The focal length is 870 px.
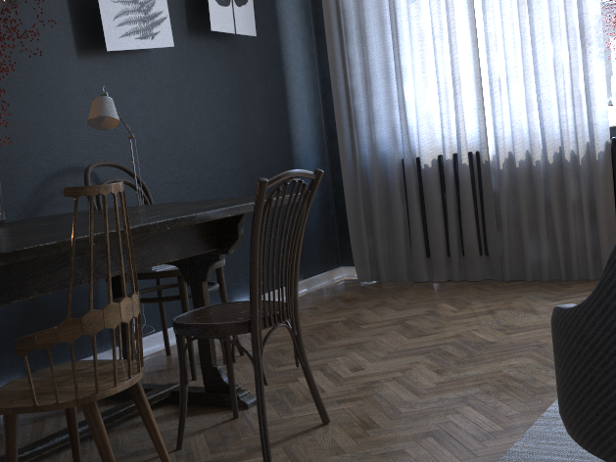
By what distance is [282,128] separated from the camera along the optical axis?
17.0 feet

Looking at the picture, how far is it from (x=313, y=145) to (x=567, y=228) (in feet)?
5.42

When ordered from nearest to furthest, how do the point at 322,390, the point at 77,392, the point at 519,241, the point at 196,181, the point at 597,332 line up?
the point at 597,332 → the point at 77,392 → the point at 322,390 → the point at 196,181 → the point at 519,241

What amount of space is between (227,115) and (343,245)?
1.34m

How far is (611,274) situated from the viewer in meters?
1.23

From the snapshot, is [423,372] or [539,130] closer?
[423,372]

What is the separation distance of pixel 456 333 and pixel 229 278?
140 cm

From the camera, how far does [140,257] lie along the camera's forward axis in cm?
266

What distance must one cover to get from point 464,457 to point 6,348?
1.95m

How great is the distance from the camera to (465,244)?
4.97 meters

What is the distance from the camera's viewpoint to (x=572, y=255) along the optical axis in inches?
183

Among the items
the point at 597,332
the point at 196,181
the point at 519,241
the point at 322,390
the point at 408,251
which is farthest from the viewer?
the point at 408,251

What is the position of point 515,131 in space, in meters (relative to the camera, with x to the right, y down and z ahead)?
(1.12, -0.54, 4.71)

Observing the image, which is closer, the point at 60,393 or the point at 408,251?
the point at 60,393

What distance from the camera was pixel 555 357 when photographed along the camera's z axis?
1.44 metres

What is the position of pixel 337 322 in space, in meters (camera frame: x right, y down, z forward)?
(0.15, 0.45, 4.30)

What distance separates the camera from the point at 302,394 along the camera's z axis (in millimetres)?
3111

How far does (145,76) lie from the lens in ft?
13.7

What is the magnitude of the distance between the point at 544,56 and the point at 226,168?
1786 millimetres

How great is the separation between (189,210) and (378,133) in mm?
2718

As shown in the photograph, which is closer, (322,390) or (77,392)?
(77,392)

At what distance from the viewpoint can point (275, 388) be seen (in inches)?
128

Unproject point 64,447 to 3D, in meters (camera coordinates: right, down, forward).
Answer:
(-0.79, 0.71, 2.82)
